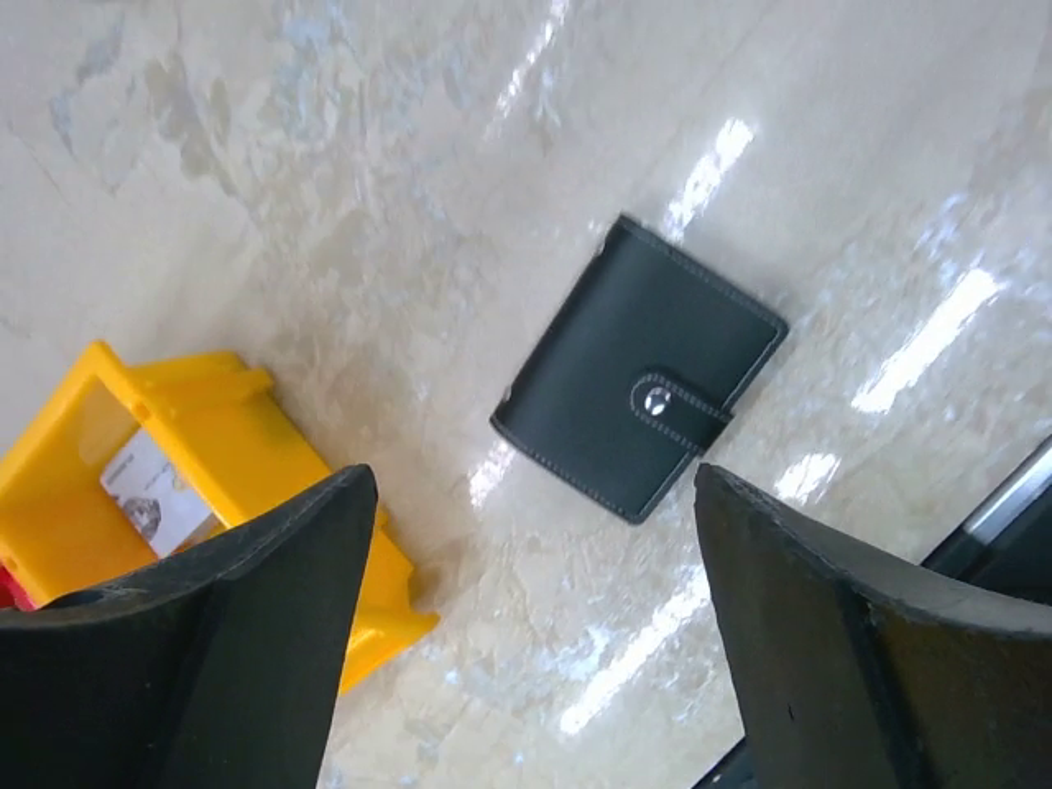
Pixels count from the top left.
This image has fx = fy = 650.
> Seen from the wrist camera, is moving the card holder at [636, 373] toward the yellow bin at [209, 411] a move to the right or to the left?
Left.
> Is the width of the card holder at [636, 373] over 3.2 cm?
Yes.
